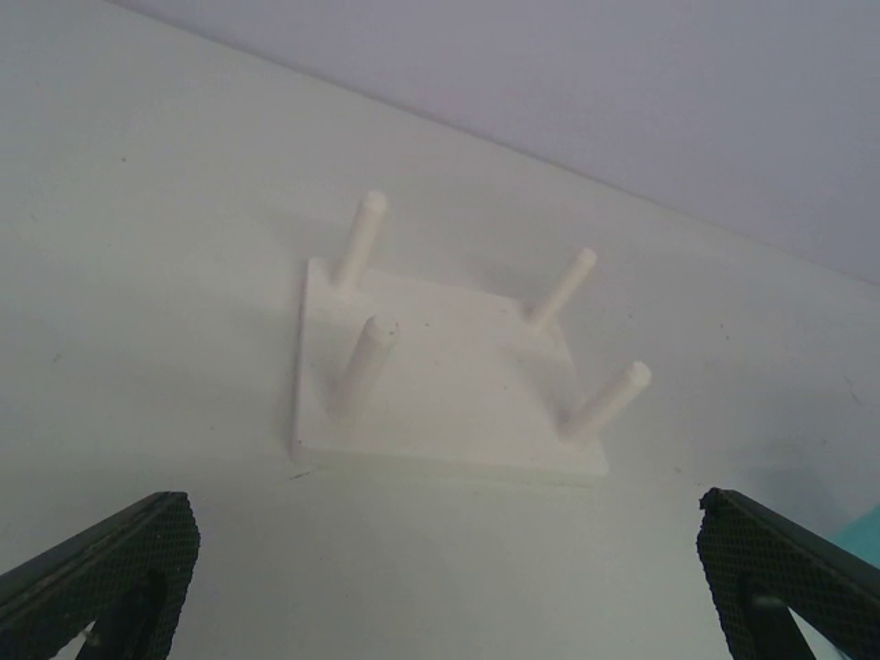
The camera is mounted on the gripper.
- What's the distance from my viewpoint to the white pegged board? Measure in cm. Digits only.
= 27.6
